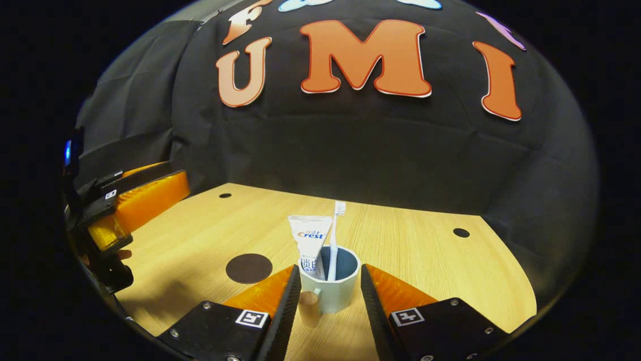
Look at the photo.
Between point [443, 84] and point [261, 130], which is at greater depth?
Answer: Point [261, 130]
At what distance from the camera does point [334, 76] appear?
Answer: 43.4 cm
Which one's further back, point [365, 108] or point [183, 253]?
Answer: Point [365, 108]
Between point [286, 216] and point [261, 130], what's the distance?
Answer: 35.6 cm
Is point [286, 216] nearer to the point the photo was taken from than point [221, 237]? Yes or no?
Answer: No
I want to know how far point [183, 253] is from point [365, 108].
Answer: 63.1 cm
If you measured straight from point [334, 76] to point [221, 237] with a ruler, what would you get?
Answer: 57.7 cm
